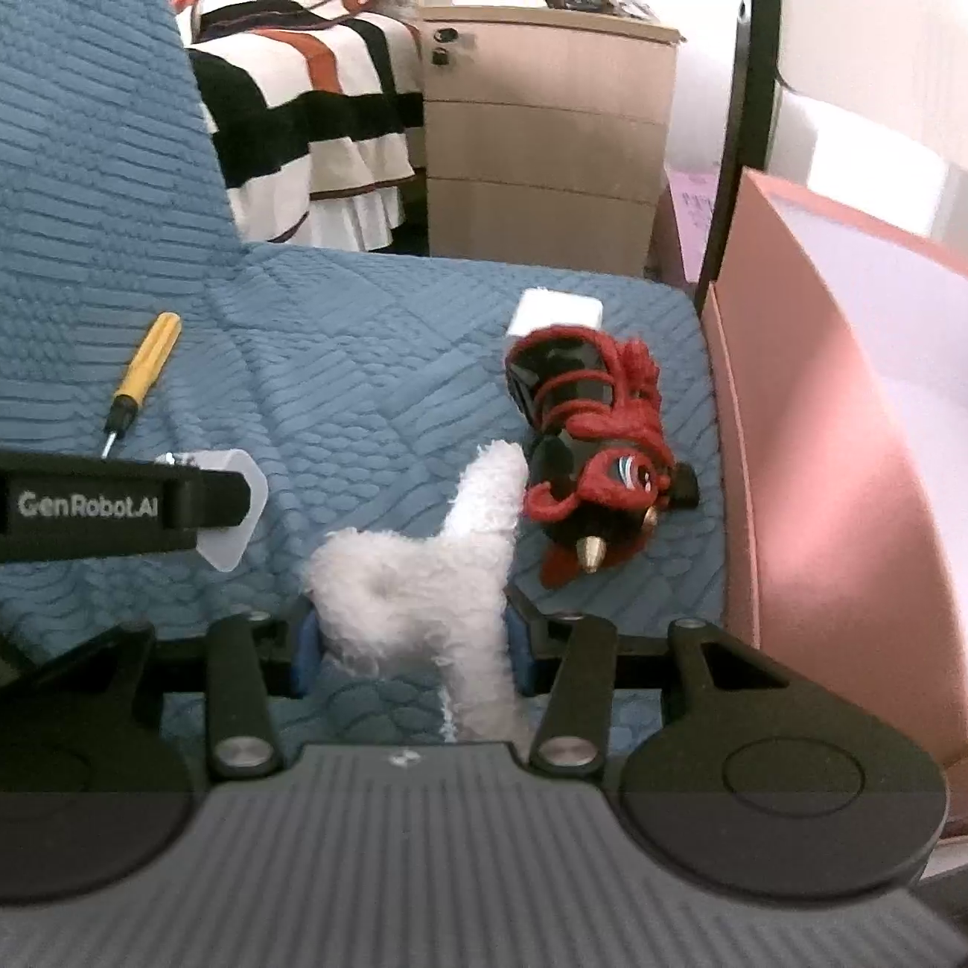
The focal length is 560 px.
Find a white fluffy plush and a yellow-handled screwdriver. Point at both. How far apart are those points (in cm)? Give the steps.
White fluffy plush: pixel (400, 603), depth: about 12.3 cm
Yellow-handled screwdriver: pixel (156, 348), depth: about 33.9 cm
Offset across the image: about 19.9 cm
Depth offset = 33.9 - 12.3 = 21.6 cm
Distance = sqrt(offset across the image^2 + depth offset^2) = sqrt(19.9^2 + 21.6^2) = 29.4 cm
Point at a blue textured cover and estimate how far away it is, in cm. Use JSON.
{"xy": [16, 190], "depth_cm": 23.5}
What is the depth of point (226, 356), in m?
0.348
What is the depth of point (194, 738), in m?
0.170
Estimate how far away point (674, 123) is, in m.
1.001
